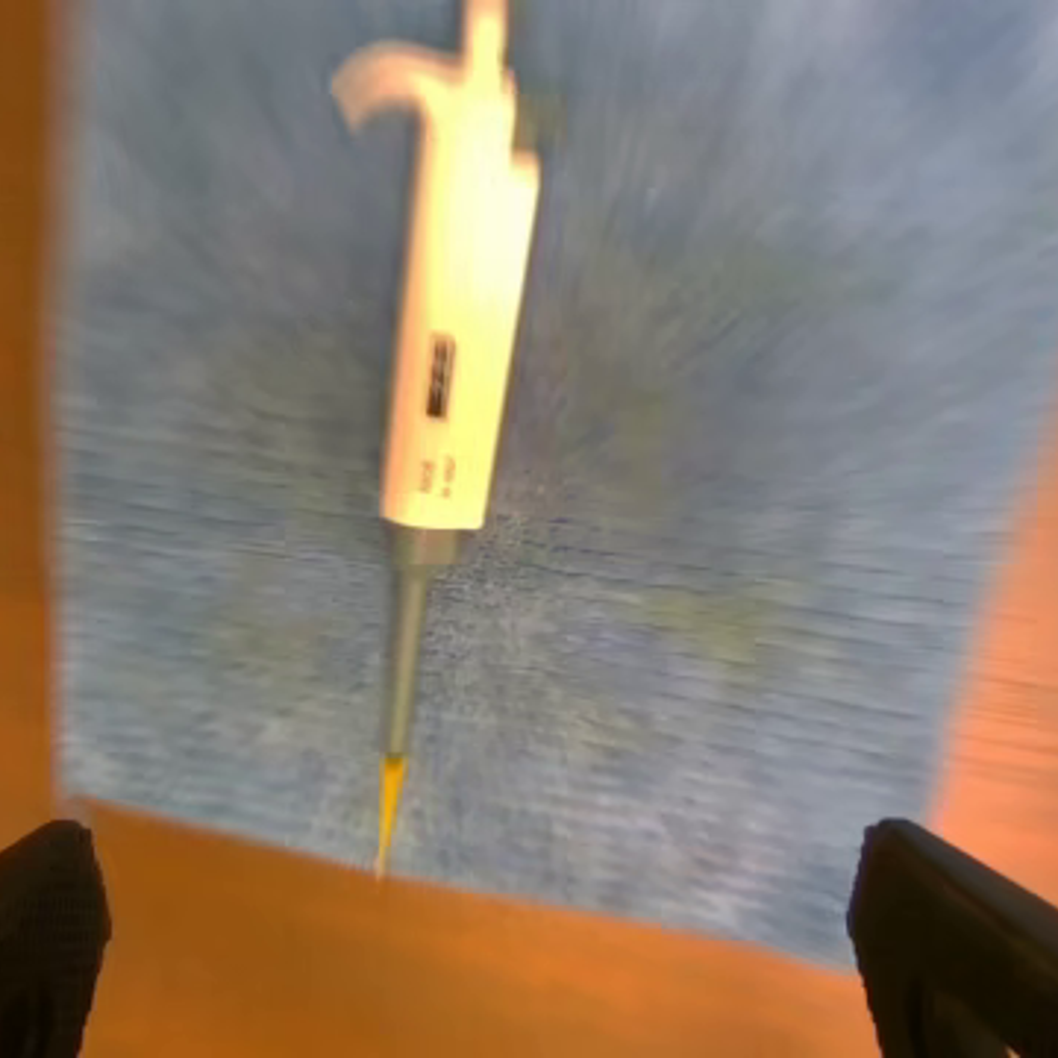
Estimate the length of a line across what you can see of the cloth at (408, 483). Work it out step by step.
Actual size: about 29.5 cm
Endpoints: (54, 483), (1021, 483)
Size in pixels = 1021 - 54 = 967 px
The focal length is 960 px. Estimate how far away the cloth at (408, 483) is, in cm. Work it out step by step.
Distance = focal length * actual size / size in pixels = 960 * 29.5 / 967 = 29.3 cm
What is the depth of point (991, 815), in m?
0.296
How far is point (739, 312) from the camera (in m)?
0.268
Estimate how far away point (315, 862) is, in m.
0.336
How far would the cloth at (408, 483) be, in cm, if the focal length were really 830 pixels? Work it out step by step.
Distance = focal length * actual size / size in pixels = 830 * 29.5 / 967 = 25.3 cm
